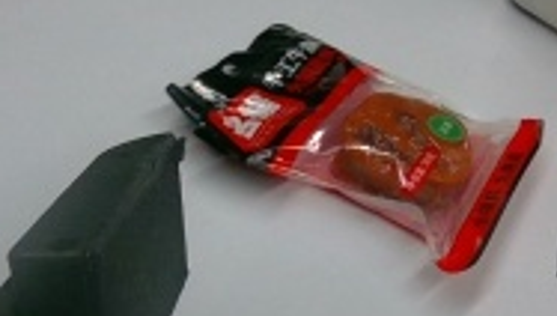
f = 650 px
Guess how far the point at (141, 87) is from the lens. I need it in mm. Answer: Maybe 316 millimetres.
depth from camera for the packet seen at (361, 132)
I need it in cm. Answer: Its depth is about 27.7 centimetres.
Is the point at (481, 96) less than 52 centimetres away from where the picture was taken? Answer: yes
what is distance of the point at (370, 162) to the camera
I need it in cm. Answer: Depth: 26.6 centimetres.
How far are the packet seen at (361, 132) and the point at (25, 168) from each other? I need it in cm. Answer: 13.9 centimetres or so.
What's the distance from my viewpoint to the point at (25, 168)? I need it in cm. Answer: Its depth is about 27.2 centimetres.
